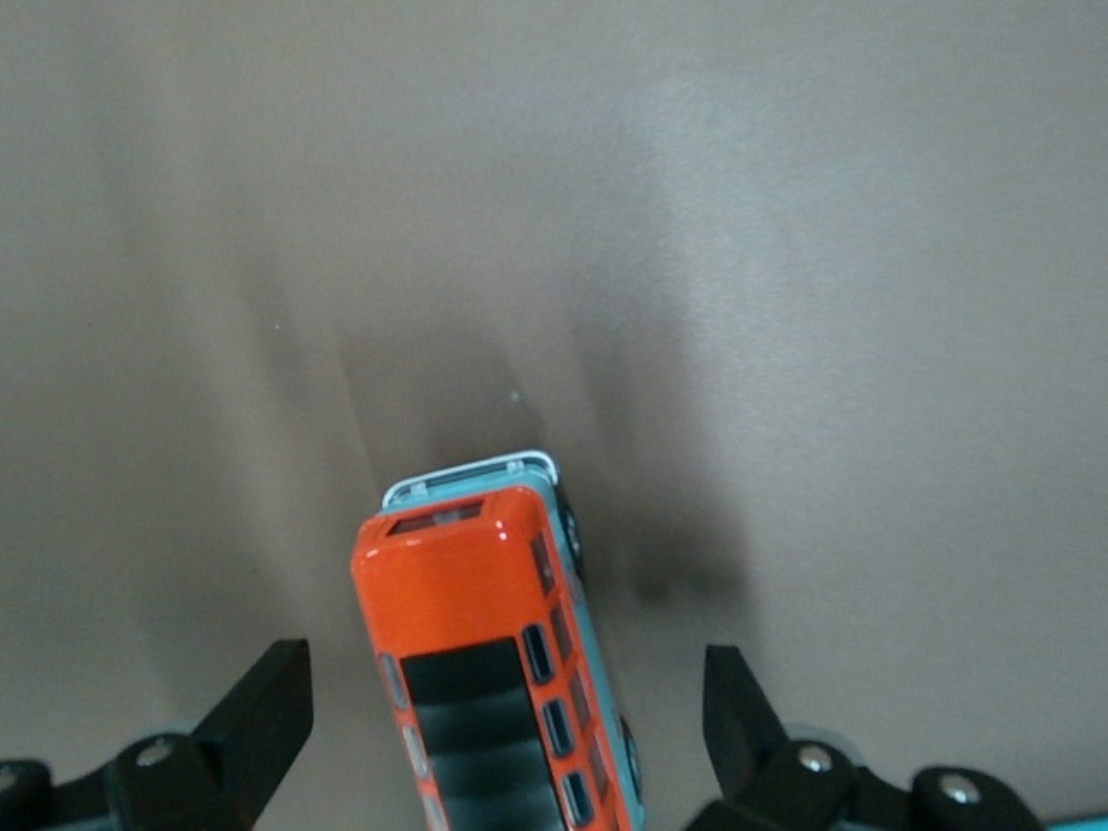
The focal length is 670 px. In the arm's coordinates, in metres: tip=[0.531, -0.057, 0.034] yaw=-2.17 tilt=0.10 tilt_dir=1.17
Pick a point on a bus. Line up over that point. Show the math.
Bus: at (494, 676)
Spot straight below the gripper: (514, 662)
Gap right in the image ~ -0.001 m
Gap up in the image ~ 0.008 m, after correcting for the viewing angle (in raw pixels, the point is below the landing spot)
Image right, in the arm's axes = (cos(yaw), sin(yaw)) = (cos(-2.17), sin(-2.17)) = (-0.564, -0.826)
Image up, in the arm's axes = (-sin(yaw), cos(yaw)) = (0.826, -0.564)
Move = gap right * image right + gap up * image up = -0.001 * (-0.564, -0.826) + 0.008 * (0.826, -0.564) = (0.007, -0.004) m
Goal = tip + move = (0.531, -0.057) + (0.007, -0.004) = (0.538, -0.061) m
Length of the move = sqrt(0.007**2 + (-0.004)**2) = 0.008 m
Lined up already (within 0.02 m)? 0.008 < 0.02, so yes
